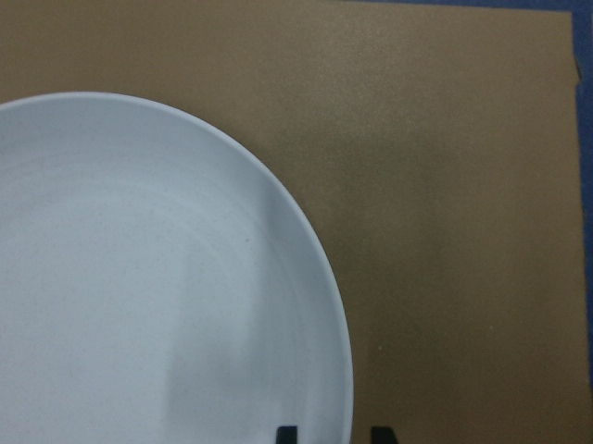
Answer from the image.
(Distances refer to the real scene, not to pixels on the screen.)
- How far from pixel (485, 93) is pixel (44, 338)?
- 0.226 metres
- Please tell me the depth of pixel (146, 139) as seen from the camera.
- 0.185 metres
- Estimate the camera's range to pixel (164, 388).
- 0.176 metres
- From where this photo was taken, how far away is pixel (44, 338)?
- 0.183 metres
- distance from camera to pixel (374, 248)?
- 0.187 metres
- i need the depth for pixel (485, 93)
- 0.202 metres
- Can you measure pixel (146, 139) to pixel (374, 248)?
- 0.110 metres
